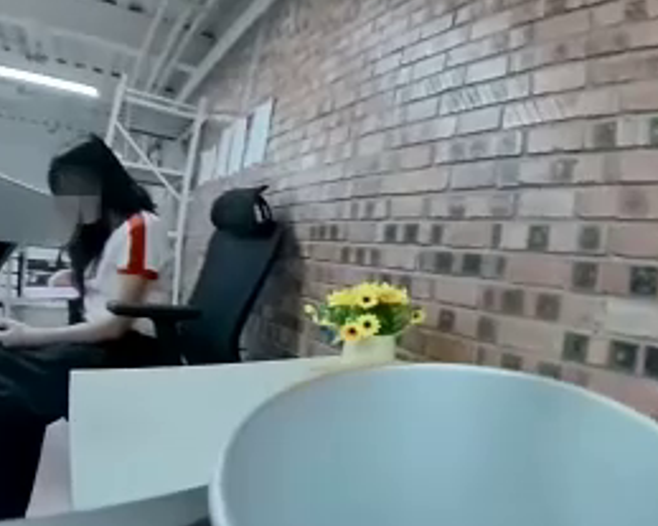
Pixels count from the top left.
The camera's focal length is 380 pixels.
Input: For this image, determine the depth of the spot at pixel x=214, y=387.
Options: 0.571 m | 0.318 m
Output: 0.571 m
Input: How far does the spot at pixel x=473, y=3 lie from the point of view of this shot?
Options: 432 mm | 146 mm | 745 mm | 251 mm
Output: 745 mm
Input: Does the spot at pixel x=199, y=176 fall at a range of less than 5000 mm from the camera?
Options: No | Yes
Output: Yes
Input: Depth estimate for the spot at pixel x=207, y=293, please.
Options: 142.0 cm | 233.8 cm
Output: 142.0 cm
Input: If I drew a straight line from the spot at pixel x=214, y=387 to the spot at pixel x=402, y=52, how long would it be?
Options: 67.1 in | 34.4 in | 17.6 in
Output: 34.4 in
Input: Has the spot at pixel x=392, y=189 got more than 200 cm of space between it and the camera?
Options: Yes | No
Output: No
